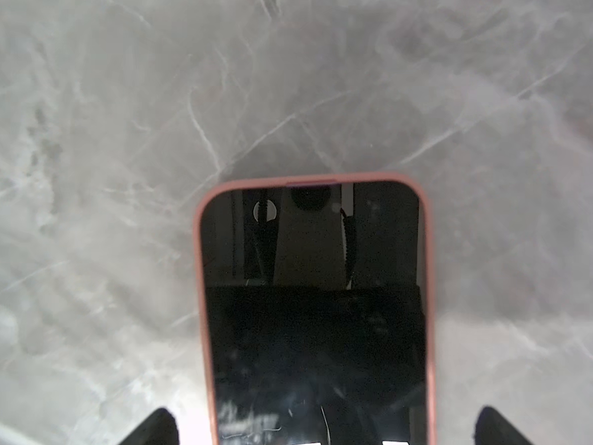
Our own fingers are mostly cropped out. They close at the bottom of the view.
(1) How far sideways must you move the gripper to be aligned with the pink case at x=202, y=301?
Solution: left by 4.0 cm
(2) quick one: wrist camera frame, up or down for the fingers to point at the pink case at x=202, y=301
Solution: up
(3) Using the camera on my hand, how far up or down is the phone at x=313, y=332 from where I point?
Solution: up by 0.5 cm
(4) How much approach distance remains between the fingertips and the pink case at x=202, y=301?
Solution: approximately 3.2 cm
